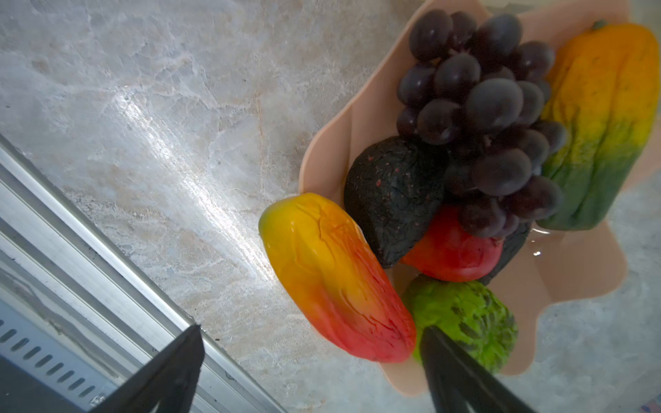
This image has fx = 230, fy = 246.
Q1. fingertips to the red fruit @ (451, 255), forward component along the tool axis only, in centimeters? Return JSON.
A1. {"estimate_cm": 5.7}

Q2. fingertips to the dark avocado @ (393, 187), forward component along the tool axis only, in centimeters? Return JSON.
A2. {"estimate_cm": 6.4}

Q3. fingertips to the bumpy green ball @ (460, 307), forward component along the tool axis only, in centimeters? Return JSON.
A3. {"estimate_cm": 4.3}

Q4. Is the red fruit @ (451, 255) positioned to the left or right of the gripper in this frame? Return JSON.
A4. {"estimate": "right"}

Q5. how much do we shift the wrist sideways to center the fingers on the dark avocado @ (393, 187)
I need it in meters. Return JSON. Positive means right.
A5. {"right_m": 0.044}

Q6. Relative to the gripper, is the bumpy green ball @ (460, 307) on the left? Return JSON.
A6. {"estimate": false}

